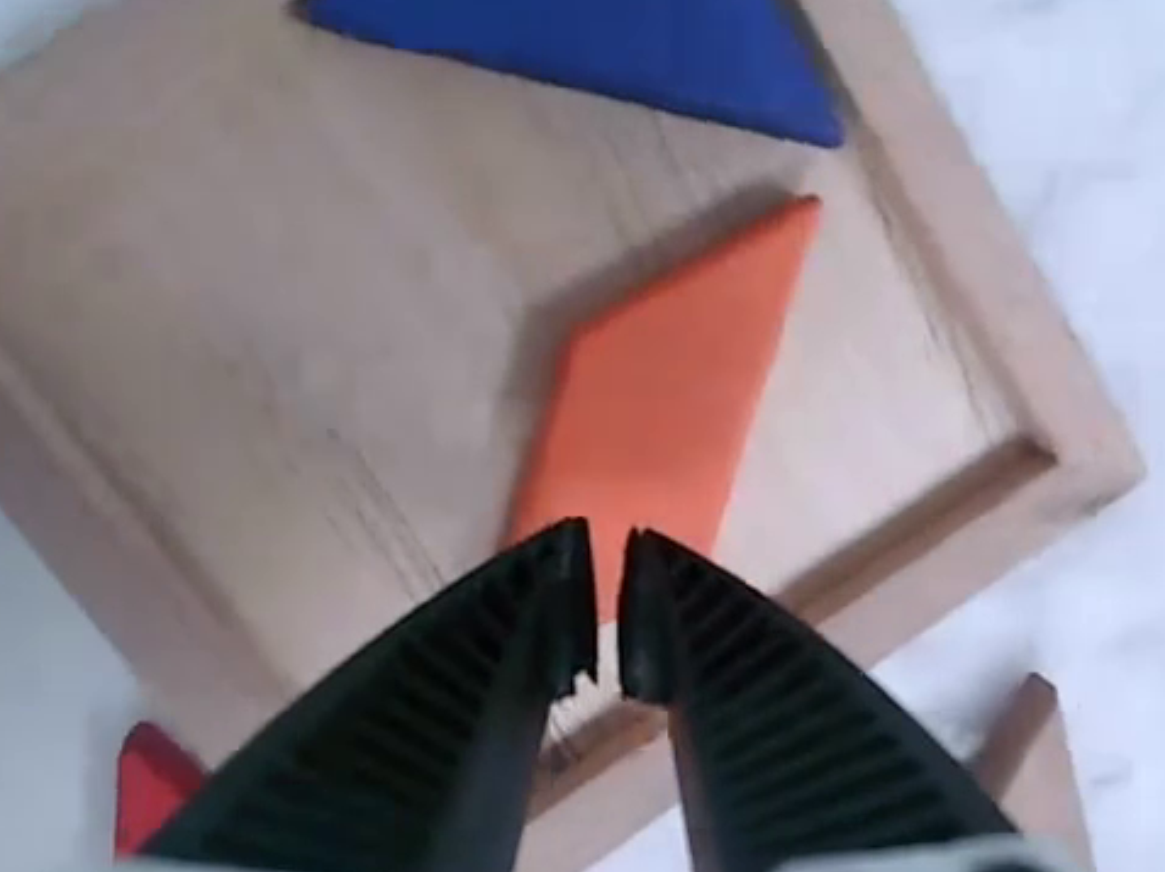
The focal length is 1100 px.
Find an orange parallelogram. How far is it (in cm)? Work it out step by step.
Pixel: (669, 388)
Edges: (559, 362), (754, 425)
Apparent span = √((754 − 559)² + (425 − 362)²) = 205 px
True span ≈ 2.7 cm
Distance = focal length × true span / apparent span = 1100 × 2.7 / 205 = 14.5 cm
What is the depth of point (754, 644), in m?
0.10
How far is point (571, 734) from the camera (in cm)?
14.8
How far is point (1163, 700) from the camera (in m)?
0.16
